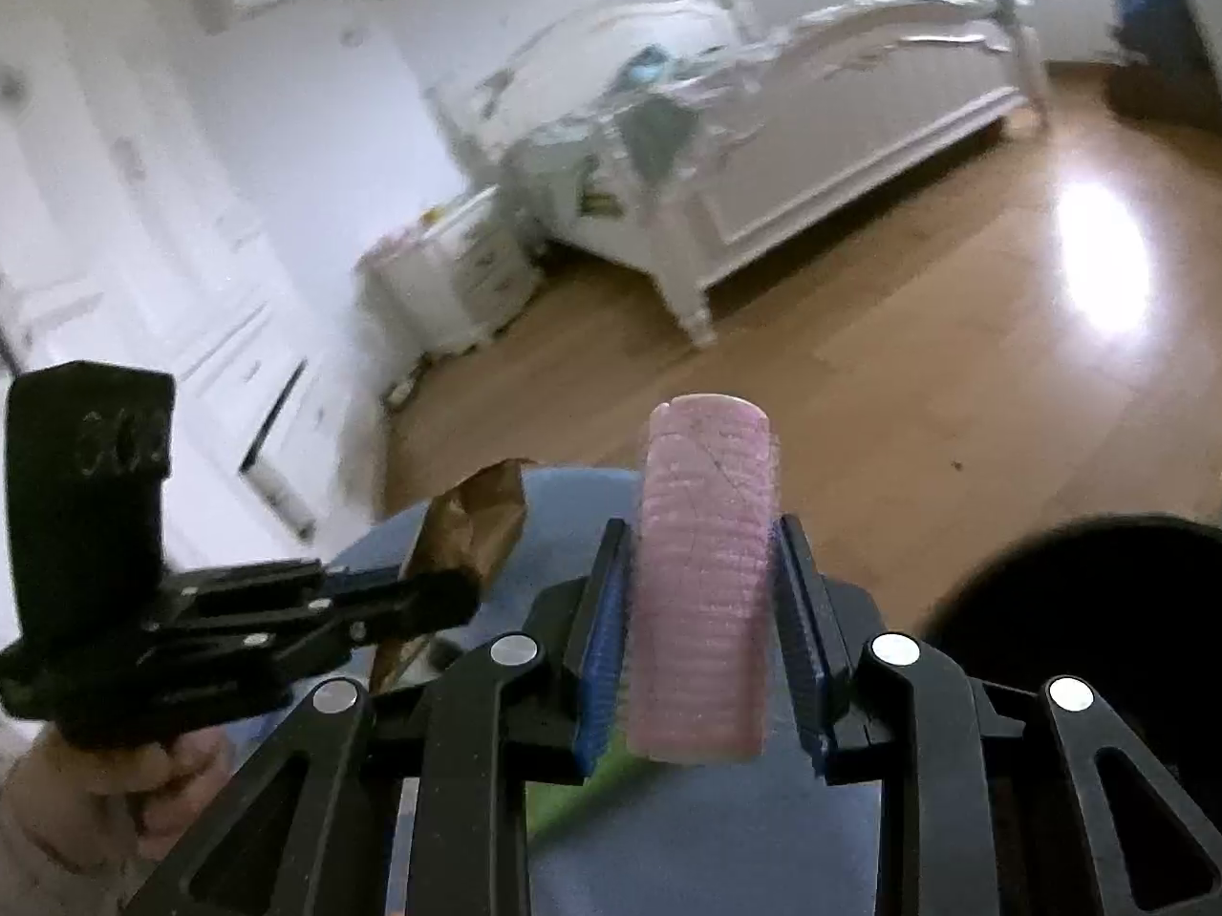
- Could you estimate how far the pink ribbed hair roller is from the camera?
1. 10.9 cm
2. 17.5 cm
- 1. 10.9 cm
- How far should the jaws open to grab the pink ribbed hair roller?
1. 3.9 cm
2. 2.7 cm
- 2. 2.7 cm
